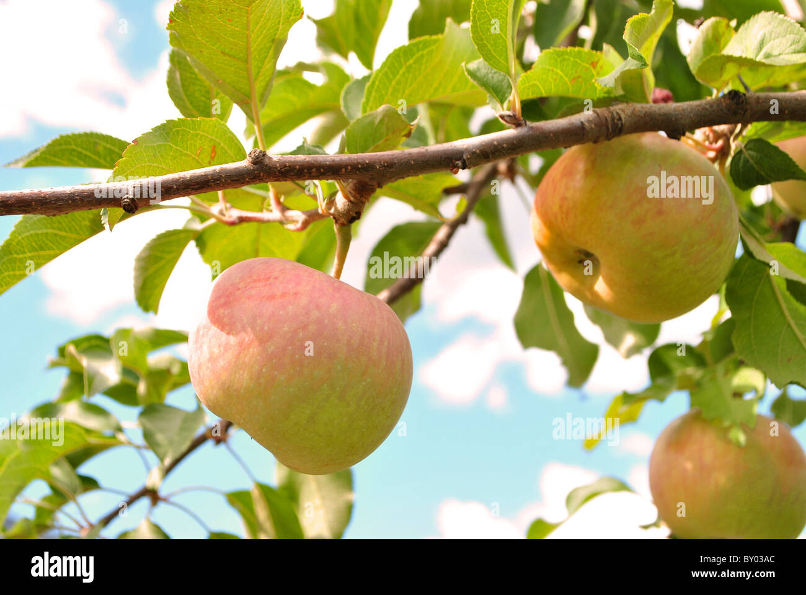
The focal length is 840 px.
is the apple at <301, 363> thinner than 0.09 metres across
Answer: Yes
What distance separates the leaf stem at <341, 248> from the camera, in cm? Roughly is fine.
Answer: The leaf stem at <341, 248> sits about 30 centimetres away.
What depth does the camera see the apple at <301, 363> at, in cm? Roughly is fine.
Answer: Its depth is about 26 centimetres.
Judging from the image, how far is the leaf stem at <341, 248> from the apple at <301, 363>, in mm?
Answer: About 60 millimetres.
